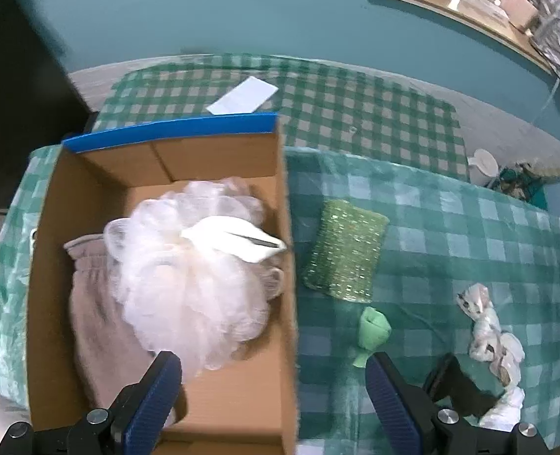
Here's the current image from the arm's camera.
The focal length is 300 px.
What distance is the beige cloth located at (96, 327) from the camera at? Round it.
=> 9 in
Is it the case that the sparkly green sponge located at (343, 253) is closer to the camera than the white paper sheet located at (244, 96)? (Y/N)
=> Y
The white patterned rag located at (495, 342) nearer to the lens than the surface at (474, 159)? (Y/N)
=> Y
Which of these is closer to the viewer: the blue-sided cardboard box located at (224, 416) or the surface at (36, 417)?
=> the surface at (36, 417)
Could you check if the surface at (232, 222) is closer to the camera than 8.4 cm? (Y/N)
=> N
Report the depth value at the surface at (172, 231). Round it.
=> 8 in
